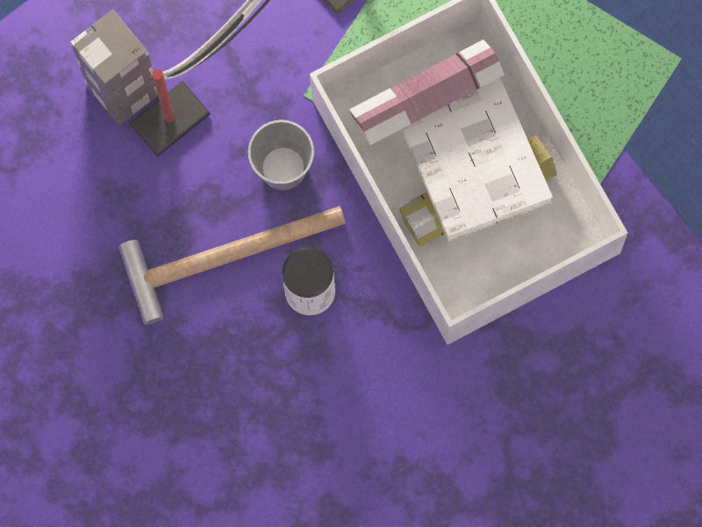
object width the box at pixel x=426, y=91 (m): 0.05
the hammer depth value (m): 3.74
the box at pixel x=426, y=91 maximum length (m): 0.20
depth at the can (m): 3.63
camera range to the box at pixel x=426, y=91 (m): 3.68
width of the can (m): 0.06
